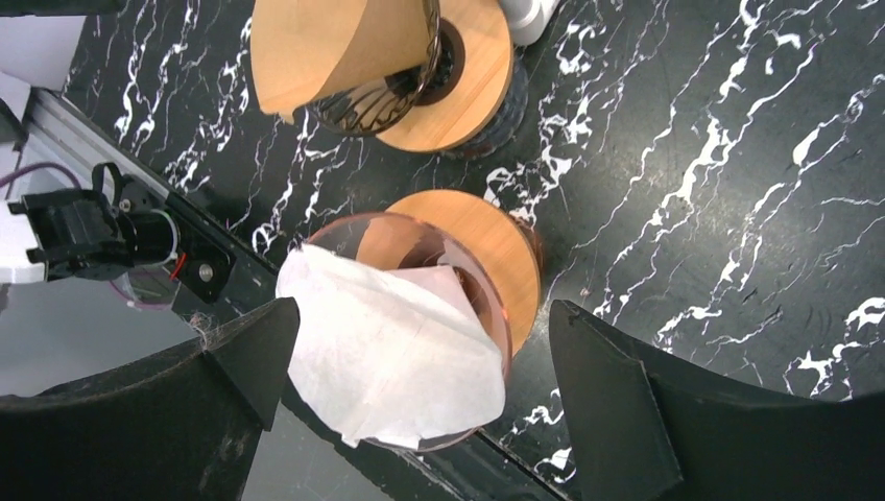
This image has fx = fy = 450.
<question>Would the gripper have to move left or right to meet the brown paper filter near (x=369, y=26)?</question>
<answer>left</answer>
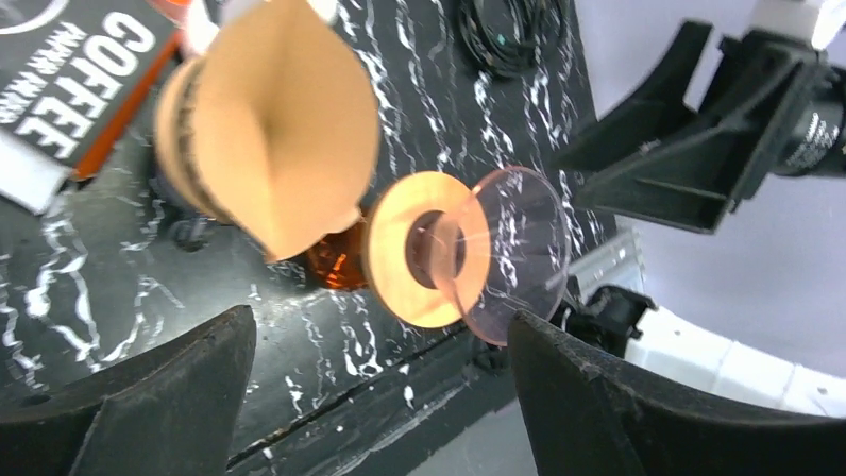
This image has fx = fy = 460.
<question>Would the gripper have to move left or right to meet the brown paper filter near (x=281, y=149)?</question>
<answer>left</answer>
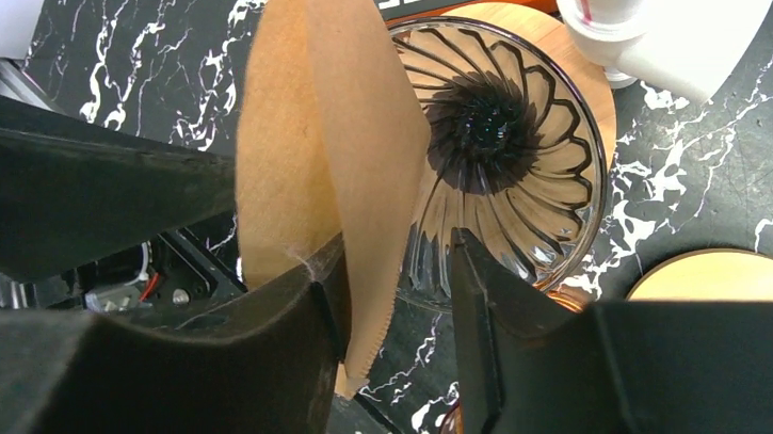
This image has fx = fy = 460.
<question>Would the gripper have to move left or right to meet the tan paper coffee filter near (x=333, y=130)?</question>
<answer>left</answer>
